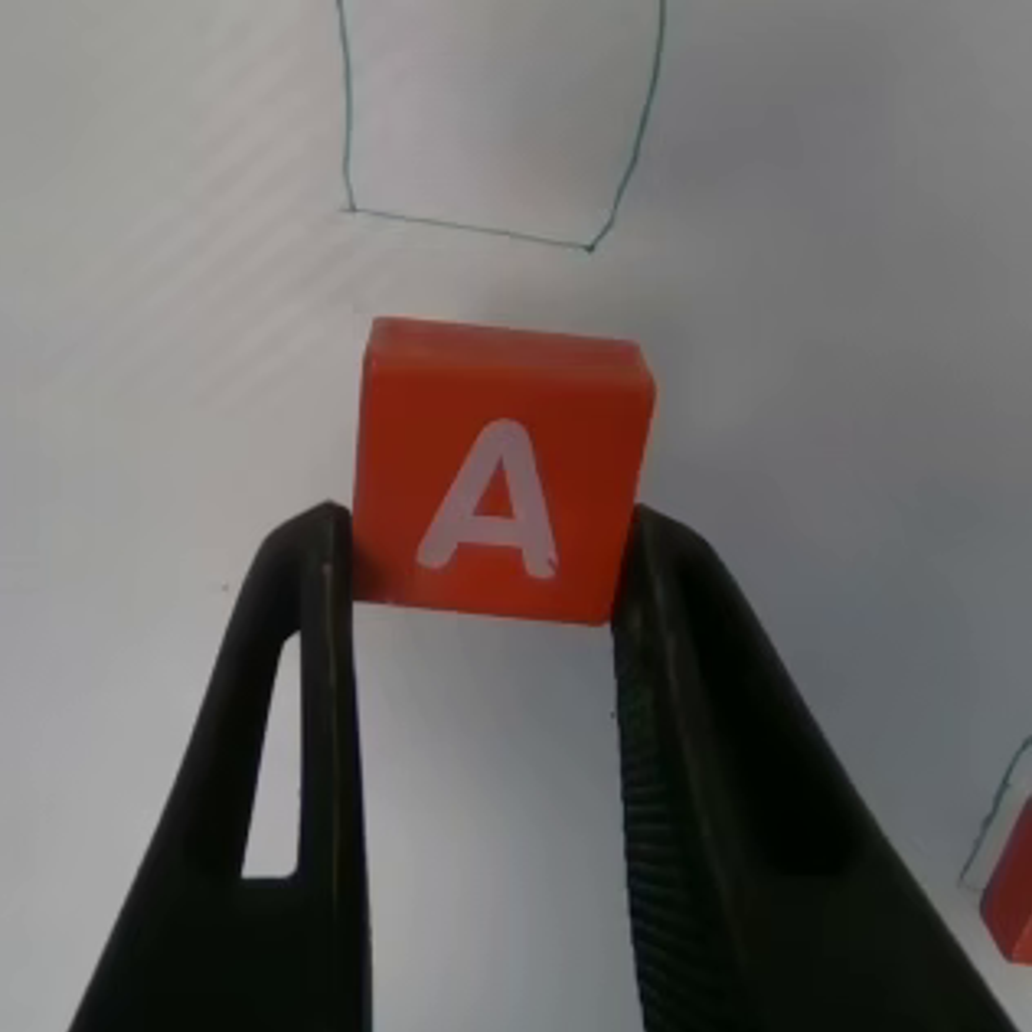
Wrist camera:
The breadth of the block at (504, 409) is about 3.0 cm.
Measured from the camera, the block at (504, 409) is 11.0 cm away.
